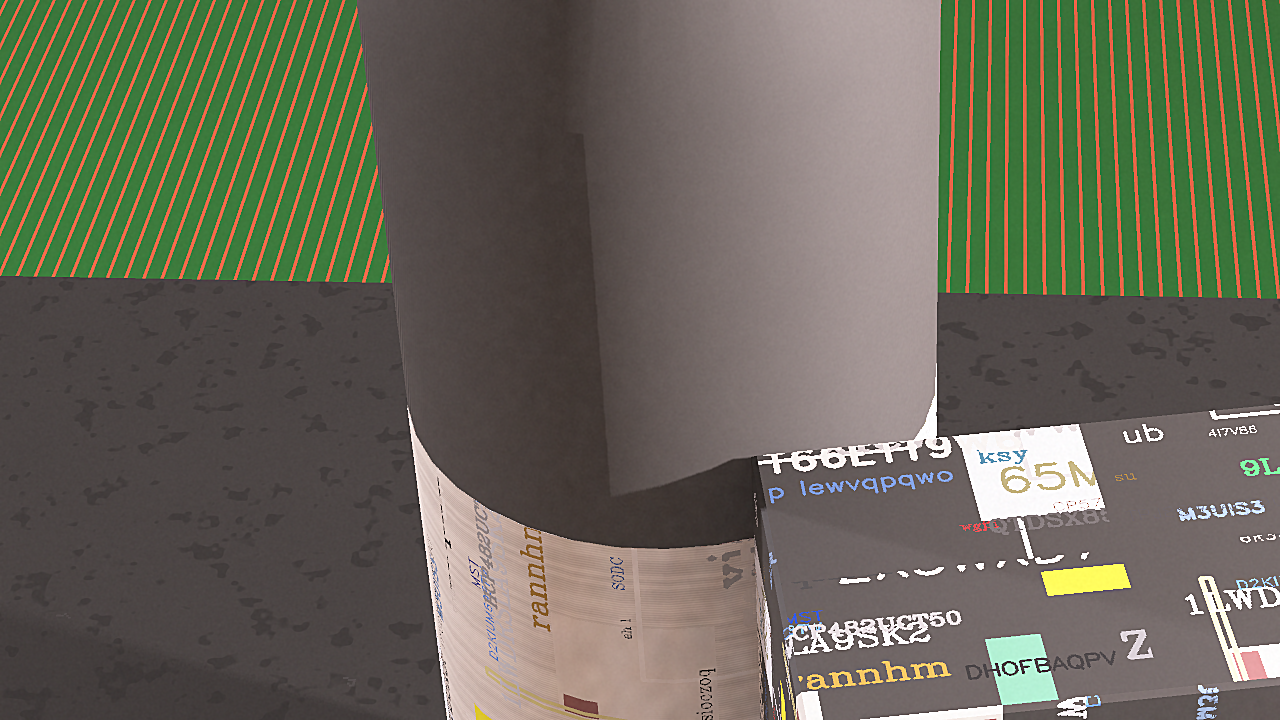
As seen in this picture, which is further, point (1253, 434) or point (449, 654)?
point (449, 654)

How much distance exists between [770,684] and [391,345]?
0.32 m

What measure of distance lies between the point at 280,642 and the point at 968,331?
0.19m

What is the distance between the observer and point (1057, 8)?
2.35m

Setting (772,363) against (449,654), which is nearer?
(772,363)

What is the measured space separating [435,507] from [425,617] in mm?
195

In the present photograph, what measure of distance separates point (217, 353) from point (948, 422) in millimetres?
185

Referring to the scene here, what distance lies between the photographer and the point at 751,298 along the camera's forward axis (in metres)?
0.45

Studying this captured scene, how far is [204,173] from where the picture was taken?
7.315 ft

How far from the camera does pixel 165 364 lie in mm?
768

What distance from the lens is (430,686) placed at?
67.2 centimetres

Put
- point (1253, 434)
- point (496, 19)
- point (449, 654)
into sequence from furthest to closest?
point (449, 654) > point (1253, 434) > point (496, 19)

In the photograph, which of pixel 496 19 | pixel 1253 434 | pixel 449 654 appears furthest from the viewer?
pixel 449 654

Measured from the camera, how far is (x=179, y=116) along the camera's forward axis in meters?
2.29

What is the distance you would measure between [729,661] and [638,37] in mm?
115

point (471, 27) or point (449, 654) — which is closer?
point (471, 27)

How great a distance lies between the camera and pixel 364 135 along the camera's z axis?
225.8 centimetres

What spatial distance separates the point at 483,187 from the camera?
1.441ft

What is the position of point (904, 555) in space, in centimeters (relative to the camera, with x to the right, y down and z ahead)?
(3.8, 2.8, 44.2)

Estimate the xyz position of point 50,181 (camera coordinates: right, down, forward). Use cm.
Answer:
(-43.2, -13.1, 223.2)

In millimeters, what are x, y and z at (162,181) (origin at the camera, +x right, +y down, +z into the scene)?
(-348, -130, 2224)

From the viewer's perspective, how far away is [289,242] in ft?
7.08
